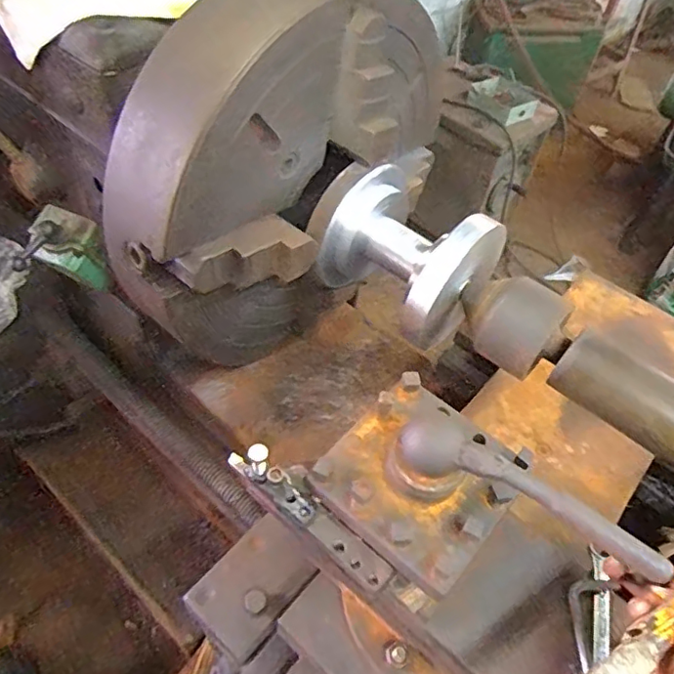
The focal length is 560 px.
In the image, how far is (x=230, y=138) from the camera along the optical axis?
529 mm

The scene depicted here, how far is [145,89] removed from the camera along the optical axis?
51.3cm

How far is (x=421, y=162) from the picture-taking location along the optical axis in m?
0.79

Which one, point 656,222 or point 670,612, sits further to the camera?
point 656,222

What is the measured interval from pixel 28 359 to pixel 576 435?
0.91 metres

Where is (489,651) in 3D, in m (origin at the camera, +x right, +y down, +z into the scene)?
(0.126, 0.258, 0.462)

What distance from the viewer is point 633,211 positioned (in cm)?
210.4

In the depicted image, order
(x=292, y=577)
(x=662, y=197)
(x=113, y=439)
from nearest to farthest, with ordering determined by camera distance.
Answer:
(x=292, y=577)
(x=113, y=439)
(x=662, y=197)

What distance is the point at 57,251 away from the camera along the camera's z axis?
694 millimetres

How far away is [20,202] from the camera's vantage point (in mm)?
950

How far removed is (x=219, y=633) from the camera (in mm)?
589

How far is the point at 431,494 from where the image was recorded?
422 millimetres

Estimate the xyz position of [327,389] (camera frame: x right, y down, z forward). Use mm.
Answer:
(-16, 91, 978)

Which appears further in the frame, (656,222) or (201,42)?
(656,222)

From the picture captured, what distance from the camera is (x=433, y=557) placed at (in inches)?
16.04

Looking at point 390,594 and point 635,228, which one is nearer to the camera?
point 390,594

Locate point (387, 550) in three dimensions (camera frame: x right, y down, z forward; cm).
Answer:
(3.7, 15.8, 41.8)

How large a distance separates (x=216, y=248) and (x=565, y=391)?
379mm

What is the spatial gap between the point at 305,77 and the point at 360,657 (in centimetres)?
54.5

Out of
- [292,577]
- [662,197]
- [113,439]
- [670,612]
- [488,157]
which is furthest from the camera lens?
[662,197]

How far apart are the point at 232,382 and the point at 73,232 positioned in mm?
365

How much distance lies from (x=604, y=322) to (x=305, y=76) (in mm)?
547

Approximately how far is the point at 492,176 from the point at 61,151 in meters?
1.40
